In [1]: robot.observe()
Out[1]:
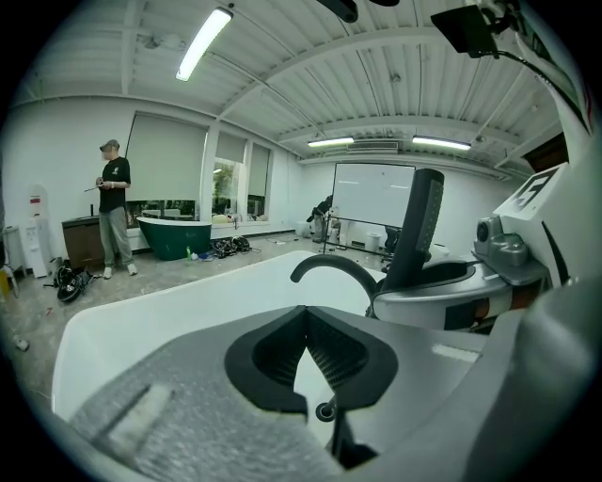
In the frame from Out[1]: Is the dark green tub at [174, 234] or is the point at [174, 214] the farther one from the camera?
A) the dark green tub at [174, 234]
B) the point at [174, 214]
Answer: B
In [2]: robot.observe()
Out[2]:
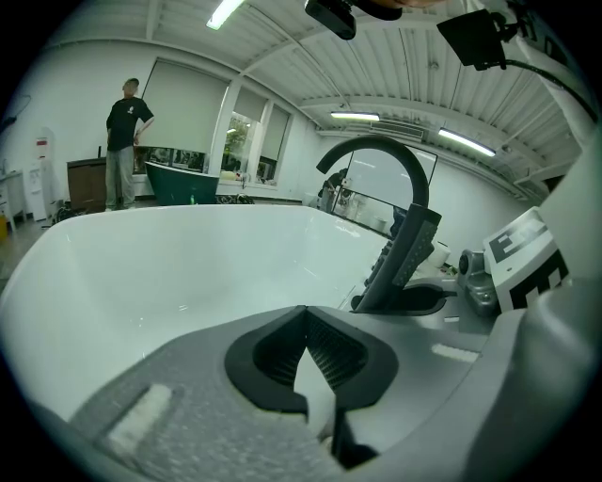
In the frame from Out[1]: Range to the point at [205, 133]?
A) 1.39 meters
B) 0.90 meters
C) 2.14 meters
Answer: C
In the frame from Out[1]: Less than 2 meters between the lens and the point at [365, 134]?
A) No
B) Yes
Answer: A
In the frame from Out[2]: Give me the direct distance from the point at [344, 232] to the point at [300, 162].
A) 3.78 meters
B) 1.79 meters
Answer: A
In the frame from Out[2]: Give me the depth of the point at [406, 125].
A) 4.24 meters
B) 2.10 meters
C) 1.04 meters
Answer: B
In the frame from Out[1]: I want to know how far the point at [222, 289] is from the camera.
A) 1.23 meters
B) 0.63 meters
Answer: B
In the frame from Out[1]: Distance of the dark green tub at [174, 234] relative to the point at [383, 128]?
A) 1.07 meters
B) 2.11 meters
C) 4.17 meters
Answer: C
